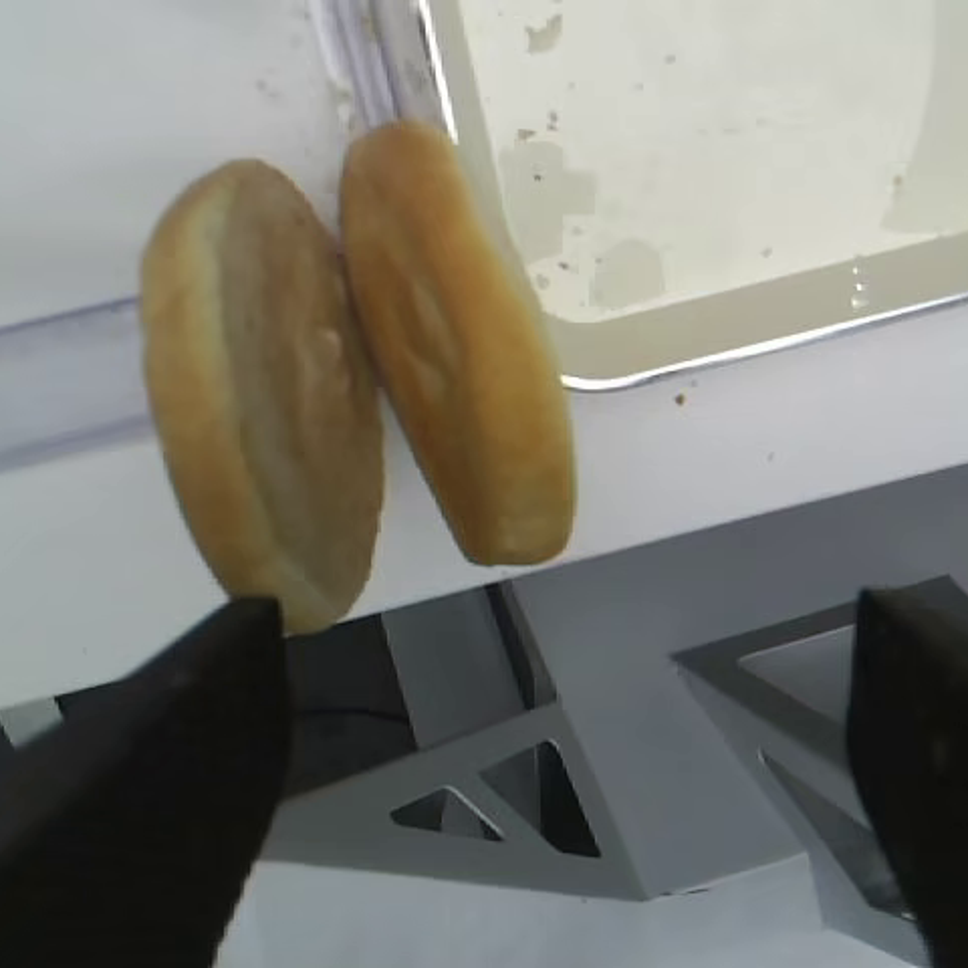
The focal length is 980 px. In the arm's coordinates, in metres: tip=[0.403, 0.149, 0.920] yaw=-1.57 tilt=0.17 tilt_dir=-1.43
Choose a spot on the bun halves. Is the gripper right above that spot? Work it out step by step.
Bun halves: at (351, 372)
Where the gripper would land: (515, 496)
Gap right in the image ≈ -0.028 m
Gap up in the image ≈ 0.007 m
Image right, in the arm's axes = (cos(yaw), sin(yaw)) = (cos(-1.57), sin(-1.57)) = (0.001, -1.000)
Image up, in the arm's axes = (-sin(yaw), cos(yaw)) = (1.000, 0.001)
Move = gap right * image right + gap up * image up = -0.028 * (0.001, -1.000) + 0.007 * (1.000, 0.001) = (0.007, 0.028) m
New position = tip + move = (0.403, 0.149) + (0.007, 0.028) = (0.410, 0.177) m
Length of the move = sqrt(0.007^2 + 0.028^2) = 0.029 m
Lined up (within 0.02 m)? 0.029 >= 0.02, so no
